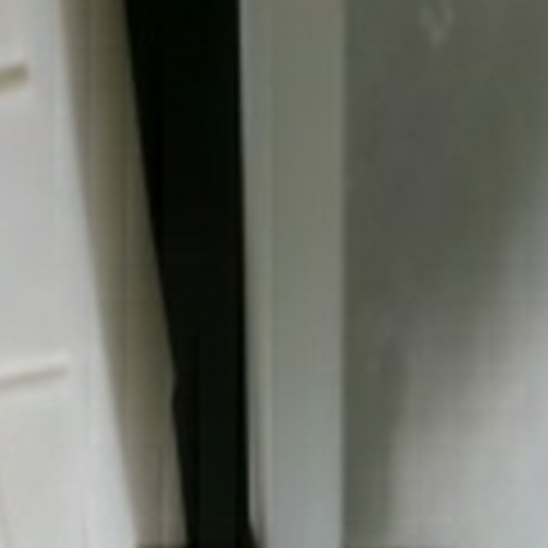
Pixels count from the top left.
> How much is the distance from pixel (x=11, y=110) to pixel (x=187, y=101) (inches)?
It's about 1.3 in.
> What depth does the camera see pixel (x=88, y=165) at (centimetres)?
Somewhere near 7.9 cm.
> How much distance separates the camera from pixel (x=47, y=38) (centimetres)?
It's roughly 7.6 cm from the lens.
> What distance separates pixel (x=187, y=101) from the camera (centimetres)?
Close to 10.5 cm.
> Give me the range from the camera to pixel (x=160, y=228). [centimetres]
It's roughly 10.8 cm from the lens.
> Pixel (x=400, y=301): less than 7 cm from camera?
No.
